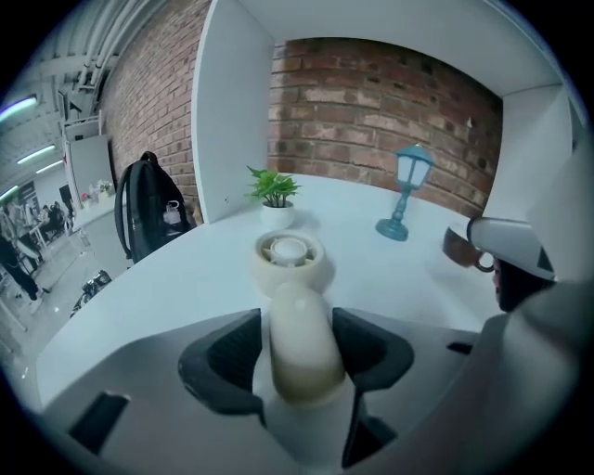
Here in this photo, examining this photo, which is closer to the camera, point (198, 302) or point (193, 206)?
point (198, 302)

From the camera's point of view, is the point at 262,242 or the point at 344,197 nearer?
the point at 262,242

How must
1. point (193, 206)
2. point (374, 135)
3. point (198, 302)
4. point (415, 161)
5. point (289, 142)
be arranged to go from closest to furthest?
point (198, 302)
point (415, 161)
point (374, 135)
point (289, 142)
point (193, 206)

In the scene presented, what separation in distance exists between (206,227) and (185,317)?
0.186 m

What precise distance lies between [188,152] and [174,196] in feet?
0.834

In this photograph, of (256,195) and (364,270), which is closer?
(364,270)

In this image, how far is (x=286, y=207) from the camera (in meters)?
0.249

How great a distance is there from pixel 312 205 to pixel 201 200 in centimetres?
27.0

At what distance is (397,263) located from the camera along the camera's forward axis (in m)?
0.200

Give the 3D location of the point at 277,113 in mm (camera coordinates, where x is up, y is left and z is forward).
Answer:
(416, 67, 374)

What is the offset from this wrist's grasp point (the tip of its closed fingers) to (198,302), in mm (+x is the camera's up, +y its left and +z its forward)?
(-16, 114, 15)

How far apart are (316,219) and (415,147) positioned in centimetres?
25.0

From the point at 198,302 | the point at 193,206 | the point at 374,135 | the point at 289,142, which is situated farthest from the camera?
the point at 193,206

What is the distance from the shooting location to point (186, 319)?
10.7 centimetres

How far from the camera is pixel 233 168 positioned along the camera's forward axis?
0.900ft

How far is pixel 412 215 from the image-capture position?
0.323 meters

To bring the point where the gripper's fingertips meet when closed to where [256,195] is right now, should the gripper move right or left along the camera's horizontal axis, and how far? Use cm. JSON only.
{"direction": "left", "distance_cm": 7.2}

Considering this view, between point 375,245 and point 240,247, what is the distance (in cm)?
23.4

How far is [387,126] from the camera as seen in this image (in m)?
0.307

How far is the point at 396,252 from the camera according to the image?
0.737 feet

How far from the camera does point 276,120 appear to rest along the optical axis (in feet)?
1.267

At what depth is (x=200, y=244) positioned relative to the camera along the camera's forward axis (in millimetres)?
206

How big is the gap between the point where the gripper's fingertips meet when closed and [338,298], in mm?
54

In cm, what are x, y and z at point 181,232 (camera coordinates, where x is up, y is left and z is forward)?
(2.6, 49.5, 50.2)

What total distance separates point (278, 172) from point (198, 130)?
0.329 metres

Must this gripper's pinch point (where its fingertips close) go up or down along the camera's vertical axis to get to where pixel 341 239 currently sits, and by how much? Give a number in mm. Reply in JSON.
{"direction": "up", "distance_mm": 51}

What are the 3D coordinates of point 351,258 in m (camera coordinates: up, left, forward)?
(-0.031, -0.083, 0.207)
